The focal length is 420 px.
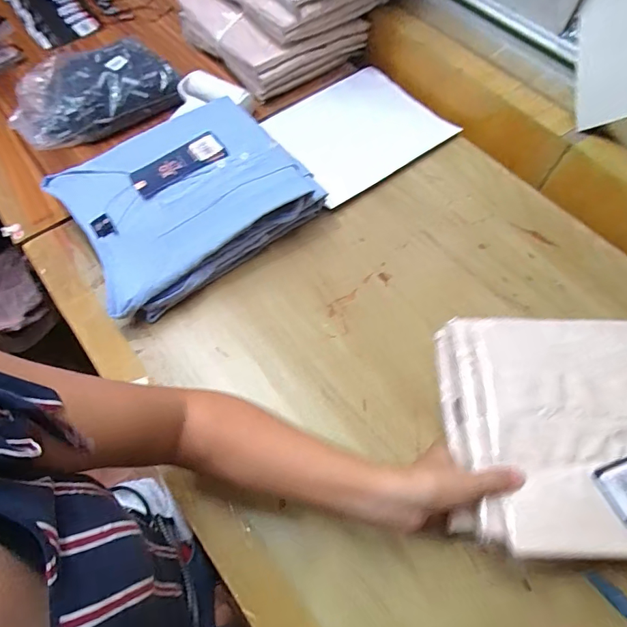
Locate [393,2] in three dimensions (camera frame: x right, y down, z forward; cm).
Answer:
(12.0, -48.6, 72.2)

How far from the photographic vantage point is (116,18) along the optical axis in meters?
0.829

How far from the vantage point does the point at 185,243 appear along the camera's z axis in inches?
19.24

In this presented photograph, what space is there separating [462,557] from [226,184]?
0.472 m

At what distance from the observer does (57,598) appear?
0.592ft

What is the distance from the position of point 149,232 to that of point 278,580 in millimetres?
401

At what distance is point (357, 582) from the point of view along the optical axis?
37.3cm

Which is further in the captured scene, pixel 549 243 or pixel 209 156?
pixel 549 243

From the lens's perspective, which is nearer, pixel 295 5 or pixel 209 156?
pixel 209 156

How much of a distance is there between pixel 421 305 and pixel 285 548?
315mm

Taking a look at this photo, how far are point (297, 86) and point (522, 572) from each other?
73.2 centimetres

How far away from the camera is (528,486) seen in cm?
35.2

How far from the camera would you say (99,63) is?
25.46 inches

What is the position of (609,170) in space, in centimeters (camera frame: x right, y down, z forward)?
(35.3, -16.7, 55.8)

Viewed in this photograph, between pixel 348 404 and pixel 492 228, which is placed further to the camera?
pixel 492 228

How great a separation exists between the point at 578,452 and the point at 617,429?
0.041m

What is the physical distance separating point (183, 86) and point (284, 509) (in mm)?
638

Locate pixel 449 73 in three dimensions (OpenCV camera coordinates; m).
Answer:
(0.191, -0.340, 0.656)

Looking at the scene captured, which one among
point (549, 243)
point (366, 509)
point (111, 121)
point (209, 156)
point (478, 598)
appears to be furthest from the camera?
point (111, 121)

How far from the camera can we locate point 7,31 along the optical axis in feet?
2.647

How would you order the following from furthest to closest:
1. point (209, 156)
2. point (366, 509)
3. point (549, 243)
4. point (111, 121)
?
point (111, 121) → point (549, 243) → point (209, 156) → point (366, 509)

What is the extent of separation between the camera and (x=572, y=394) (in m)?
0.386

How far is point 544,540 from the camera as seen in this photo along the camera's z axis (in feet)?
1.090
